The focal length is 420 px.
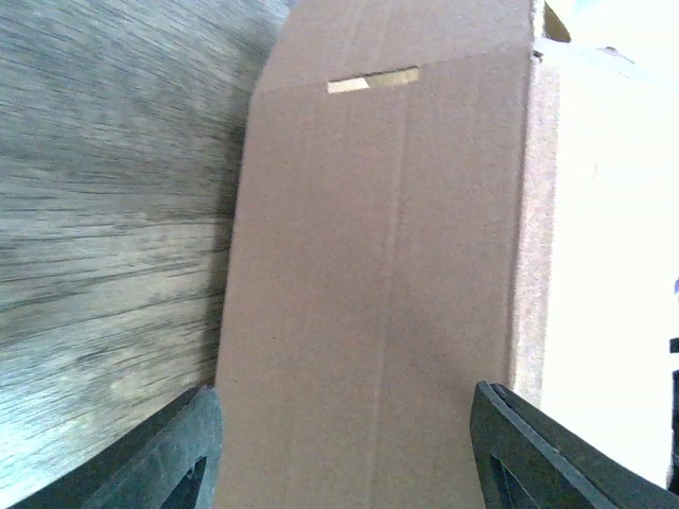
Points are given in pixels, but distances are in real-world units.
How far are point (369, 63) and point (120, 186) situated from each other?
0.264 ft

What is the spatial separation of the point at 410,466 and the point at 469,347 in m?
0.031

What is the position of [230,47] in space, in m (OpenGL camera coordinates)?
(-0.042, 0.078, -0.152)

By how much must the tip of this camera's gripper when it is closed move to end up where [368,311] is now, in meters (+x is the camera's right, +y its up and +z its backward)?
(0.006, 0.021, -0.010)

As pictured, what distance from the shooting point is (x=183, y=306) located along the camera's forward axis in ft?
0.455

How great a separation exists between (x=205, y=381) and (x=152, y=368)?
2.3cm

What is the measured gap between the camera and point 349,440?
0.103m

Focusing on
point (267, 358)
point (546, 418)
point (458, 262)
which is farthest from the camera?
point (267, 358)

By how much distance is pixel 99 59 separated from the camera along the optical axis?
4.42 inches

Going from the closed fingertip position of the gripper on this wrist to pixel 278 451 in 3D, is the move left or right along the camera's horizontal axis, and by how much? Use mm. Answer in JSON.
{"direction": "left", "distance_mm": 19}

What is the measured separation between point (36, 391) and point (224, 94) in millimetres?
109

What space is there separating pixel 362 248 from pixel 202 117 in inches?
3.08

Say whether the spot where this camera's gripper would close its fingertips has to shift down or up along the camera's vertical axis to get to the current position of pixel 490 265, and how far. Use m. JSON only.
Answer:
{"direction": "up", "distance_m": 0.033}

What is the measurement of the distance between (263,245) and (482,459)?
0.081 meters

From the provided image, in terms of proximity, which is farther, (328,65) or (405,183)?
(328,65)

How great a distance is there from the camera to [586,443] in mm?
64

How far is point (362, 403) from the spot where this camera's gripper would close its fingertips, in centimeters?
0.9

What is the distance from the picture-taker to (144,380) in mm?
127

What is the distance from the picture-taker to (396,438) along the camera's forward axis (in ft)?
0.319

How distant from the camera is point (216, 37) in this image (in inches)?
5.75

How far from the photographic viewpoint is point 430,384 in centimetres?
9.5

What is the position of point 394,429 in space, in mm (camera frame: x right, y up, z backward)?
(12, -41, -98)

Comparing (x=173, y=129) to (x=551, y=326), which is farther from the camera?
(x=173, y=129)

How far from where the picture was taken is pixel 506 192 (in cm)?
9.4

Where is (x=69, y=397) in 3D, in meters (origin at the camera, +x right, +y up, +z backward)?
(-0.073, -0.037, -0.109)

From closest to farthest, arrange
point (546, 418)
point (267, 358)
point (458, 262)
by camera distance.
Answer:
point (546, 418) < point (458, 262) < point (267, 358)
